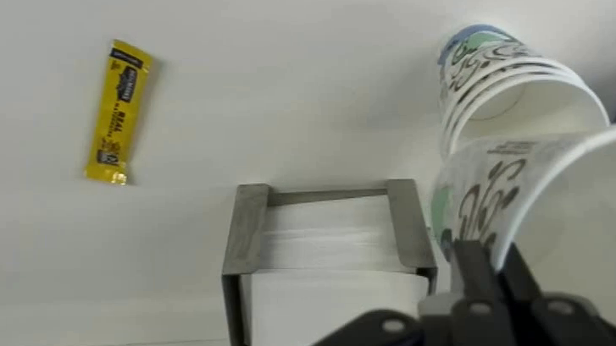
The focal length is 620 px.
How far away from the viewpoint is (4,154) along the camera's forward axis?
478mm

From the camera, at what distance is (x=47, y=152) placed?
1.565ft

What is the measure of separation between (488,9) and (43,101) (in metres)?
0.312

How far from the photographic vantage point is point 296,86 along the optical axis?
448 mm

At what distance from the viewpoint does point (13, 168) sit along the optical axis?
0.484 meters

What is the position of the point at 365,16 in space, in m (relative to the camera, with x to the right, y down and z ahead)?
(0.039, -0.105, 0.422)

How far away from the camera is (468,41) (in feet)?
1.280

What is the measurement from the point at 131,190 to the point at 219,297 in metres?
0.125

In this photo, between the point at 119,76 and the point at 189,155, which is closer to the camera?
the point at 119,76

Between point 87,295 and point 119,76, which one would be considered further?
point 87,295

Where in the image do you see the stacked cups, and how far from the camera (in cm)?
(495,71), 32.0 cm

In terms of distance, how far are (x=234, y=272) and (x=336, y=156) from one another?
0.129m

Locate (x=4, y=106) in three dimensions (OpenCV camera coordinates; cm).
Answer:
(-20.7, -4.5, 45.8)

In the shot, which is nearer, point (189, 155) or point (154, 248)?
point (189, 155)

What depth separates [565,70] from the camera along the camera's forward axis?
0.315 m

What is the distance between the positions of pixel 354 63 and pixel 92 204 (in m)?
0.230

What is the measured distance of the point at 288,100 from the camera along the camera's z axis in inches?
17.86

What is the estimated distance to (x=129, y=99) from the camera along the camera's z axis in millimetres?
446
